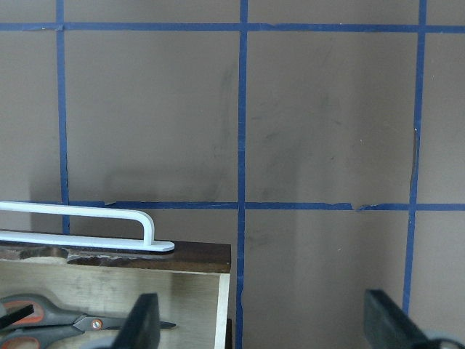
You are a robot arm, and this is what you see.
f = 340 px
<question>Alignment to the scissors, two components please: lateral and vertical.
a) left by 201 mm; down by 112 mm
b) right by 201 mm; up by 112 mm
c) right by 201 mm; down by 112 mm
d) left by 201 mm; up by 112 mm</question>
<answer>a</answer>
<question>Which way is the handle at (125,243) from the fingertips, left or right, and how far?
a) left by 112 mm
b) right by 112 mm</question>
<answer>a</answer>
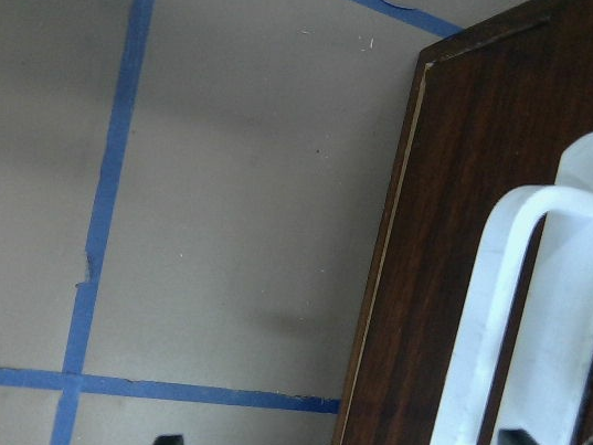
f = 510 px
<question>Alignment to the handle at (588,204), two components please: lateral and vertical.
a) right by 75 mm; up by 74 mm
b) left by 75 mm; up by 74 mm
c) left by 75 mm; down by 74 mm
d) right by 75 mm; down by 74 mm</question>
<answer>a</answer>
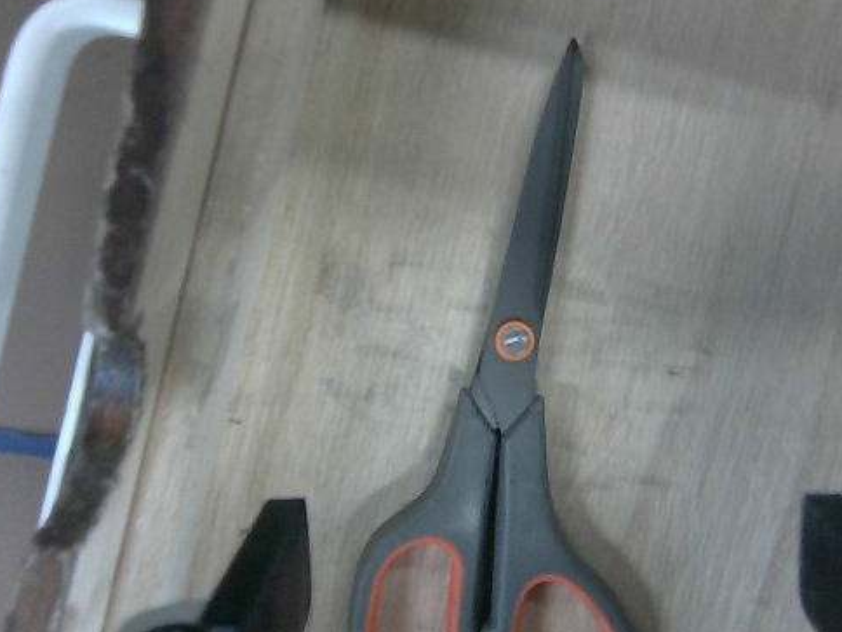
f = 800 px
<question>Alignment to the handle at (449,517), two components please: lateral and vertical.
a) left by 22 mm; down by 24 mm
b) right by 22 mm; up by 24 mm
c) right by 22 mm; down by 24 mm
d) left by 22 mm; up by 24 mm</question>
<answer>a</answer>
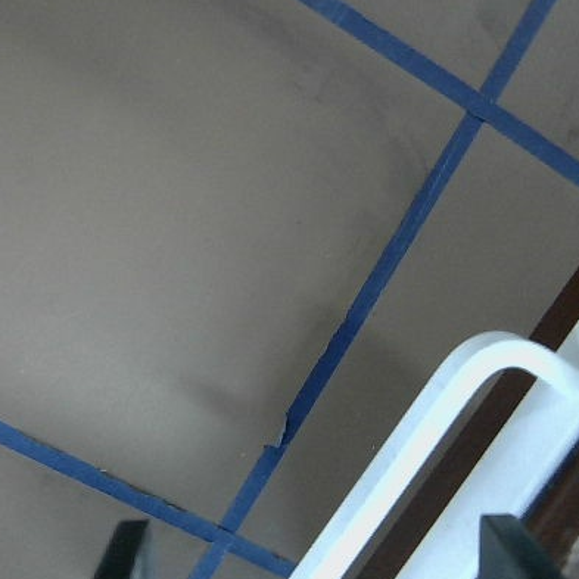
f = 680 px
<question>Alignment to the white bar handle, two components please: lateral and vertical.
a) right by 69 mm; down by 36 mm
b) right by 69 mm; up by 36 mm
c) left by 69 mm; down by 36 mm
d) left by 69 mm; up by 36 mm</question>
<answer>b</answer>
